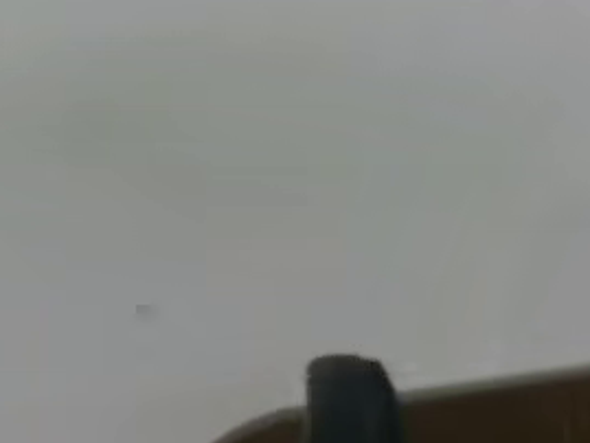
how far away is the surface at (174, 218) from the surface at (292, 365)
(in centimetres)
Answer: ~6 centimetres
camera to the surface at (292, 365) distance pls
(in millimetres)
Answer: ~391 millimetres
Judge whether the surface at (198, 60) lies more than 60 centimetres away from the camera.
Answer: Nope
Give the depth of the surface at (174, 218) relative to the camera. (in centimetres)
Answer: ~40 centimetres
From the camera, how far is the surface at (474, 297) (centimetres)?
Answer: ~40 centimetres
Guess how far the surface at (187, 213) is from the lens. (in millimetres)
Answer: ~405 millimetres
